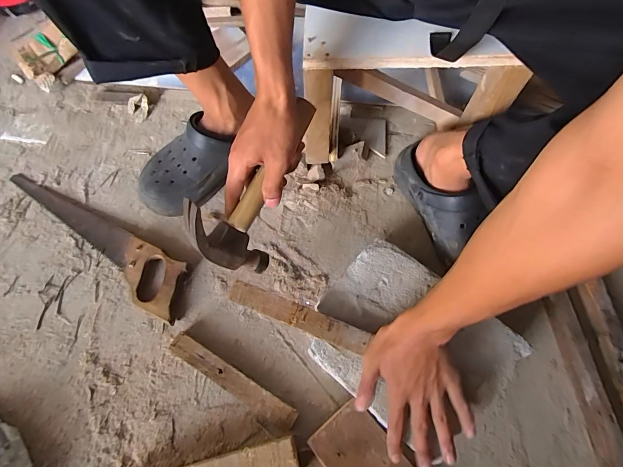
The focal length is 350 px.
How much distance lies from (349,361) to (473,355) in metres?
0.156

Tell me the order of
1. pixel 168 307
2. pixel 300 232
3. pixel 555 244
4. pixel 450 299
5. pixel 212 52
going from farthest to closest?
pixel 300 232, pixel 168 307, pixel 212 52, pixel 450 299, pixel 555 244

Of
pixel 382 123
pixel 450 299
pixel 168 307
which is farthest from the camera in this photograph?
pixel 382 123

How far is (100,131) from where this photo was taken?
69.4 centimetres

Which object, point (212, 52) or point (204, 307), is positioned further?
point (204, 307)

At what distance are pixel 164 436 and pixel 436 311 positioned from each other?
16.43 inches

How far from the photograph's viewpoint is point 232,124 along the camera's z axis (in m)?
0.571

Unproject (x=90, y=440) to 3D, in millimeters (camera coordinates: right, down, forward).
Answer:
(-312, 292, 493)

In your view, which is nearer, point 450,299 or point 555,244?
point 555,244

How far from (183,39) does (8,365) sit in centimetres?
54.6

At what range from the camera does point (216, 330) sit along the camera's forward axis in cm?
54.9

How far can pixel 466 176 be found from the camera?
50.4 cm

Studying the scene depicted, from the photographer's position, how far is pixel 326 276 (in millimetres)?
574

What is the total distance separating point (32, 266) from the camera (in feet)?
1.924

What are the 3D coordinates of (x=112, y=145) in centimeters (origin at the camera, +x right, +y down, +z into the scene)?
(-38.7, -17.1, 68.1)

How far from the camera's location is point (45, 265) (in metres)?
0.587

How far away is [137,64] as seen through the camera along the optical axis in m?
0.451

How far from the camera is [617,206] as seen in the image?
18.0cm

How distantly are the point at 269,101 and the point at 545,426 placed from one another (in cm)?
55.7

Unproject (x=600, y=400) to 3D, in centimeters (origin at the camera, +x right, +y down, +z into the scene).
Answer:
(38.7, 22.3, 47.8)

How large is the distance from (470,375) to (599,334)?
0.826 feet

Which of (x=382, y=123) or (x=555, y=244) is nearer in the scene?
(x=555, y=244)

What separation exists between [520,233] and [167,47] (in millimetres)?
448
